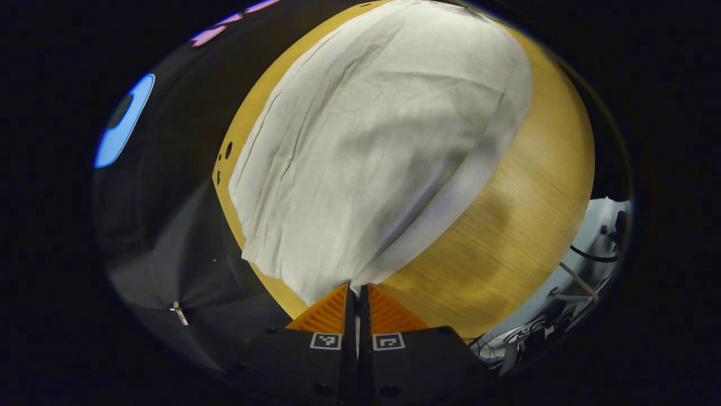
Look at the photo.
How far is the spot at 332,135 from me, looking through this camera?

About 6.8 in.

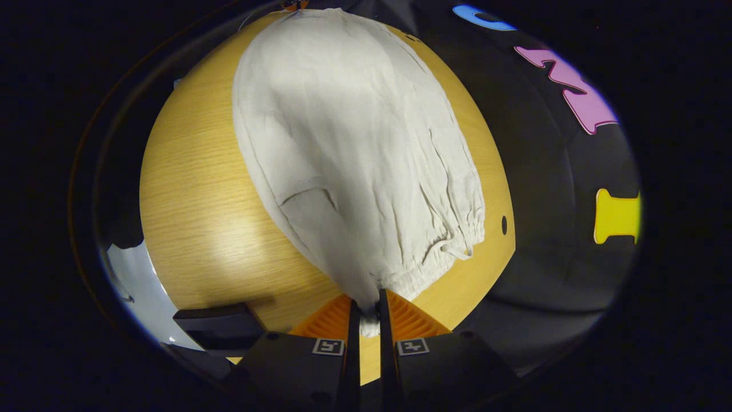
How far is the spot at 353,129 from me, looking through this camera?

About 5.6 in.

